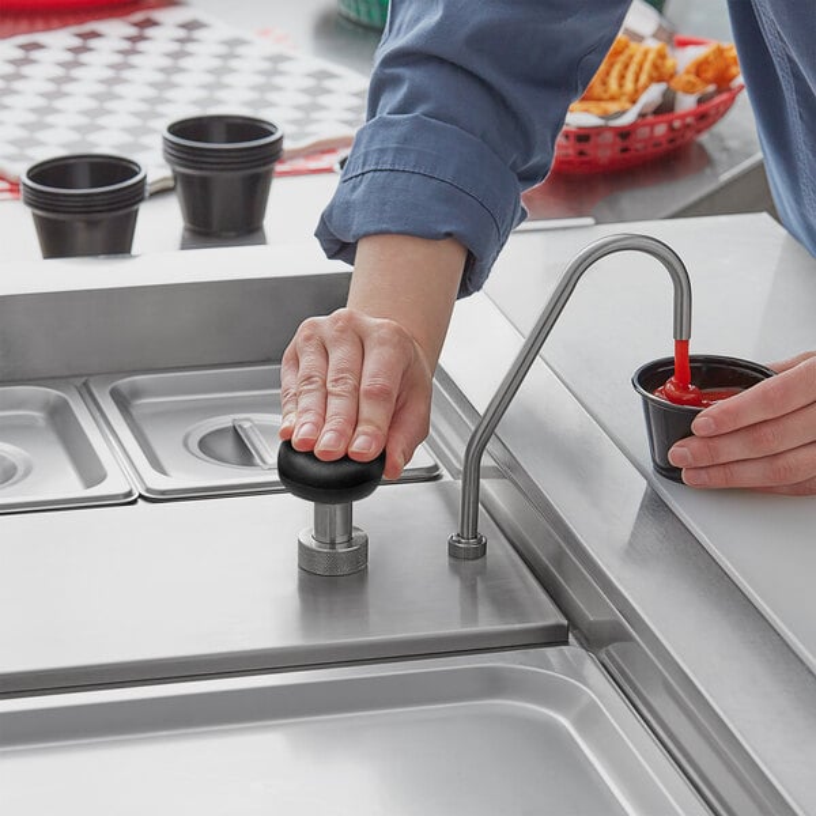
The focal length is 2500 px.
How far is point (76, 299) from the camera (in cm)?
150.2
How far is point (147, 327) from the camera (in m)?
1.52
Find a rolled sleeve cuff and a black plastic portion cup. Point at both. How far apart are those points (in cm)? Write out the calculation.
Rolled sleeve cuff: pixel (425, 193), depth: about 135.7 cm
Black plastic portion cup: pixel (683, 415), depth: about 124.4 cm
Offset in the image plane: about 17.5 cm
Depth offset = 135.7 - 124.4 = 11.3 cm
Total distance = sqrt(offset in the image plane^2 + depth offset^2) = sqrt(17.5^2 + 11.3^2) = 20.8 cm
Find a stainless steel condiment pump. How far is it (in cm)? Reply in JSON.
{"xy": [529, 354], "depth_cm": 125.6}
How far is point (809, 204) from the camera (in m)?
1.55
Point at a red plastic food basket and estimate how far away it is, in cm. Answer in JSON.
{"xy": [637, 138], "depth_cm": 197.0}
